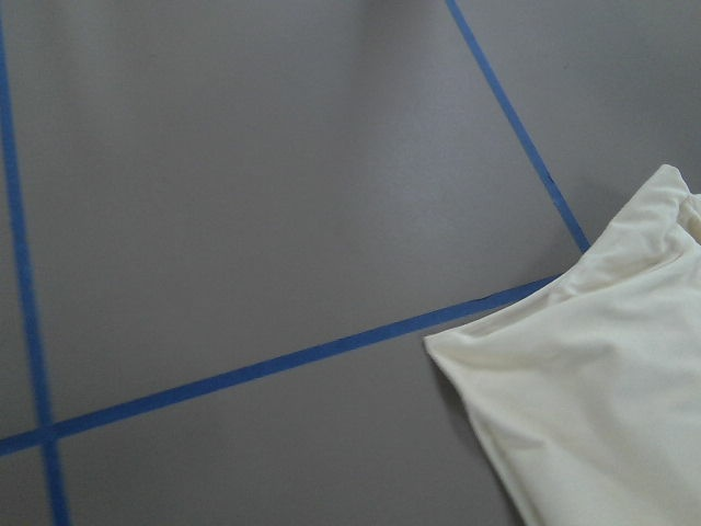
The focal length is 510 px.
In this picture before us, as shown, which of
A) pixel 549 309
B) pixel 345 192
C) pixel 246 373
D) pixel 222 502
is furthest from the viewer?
pixel 345 192

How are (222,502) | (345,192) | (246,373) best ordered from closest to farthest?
(222,502) < (246,373) < (345,192)

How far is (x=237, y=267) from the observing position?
366 millimetres

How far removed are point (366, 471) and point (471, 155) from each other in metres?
0.257

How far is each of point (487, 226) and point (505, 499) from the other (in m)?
0.192

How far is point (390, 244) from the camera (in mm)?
381

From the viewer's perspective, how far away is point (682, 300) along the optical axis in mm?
380

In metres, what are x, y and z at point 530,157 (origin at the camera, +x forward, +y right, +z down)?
(0.421, 0.148, -0.090)

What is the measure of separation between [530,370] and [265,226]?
0.705 ft

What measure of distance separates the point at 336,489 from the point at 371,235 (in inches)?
6.96

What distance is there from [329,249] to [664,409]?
25.7 cm

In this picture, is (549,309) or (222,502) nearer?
(222,502)

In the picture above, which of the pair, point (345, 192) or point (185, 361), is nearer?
point (185, 361)

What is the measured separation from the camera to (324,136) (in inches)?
16.33

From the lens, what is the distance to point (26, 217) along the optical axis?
0.369 meters

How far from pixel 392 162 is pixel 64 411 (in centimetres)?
29.1

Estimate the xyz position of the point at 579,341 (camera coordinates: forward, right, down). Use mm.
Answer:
(362, 163, 54)

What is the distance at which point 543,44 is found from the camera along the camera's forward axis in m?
0.471

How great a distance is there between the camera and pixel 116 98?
1.359 ft

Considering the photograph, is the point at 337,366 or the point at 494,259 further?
the point at 494,259

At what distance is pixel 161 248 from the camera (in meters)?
0.367

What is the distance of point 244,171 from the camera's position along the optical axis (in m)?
0.397

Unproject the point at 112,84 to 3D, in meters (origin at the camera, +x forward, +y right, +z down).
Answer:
(0.419, -0.197, -0.149)
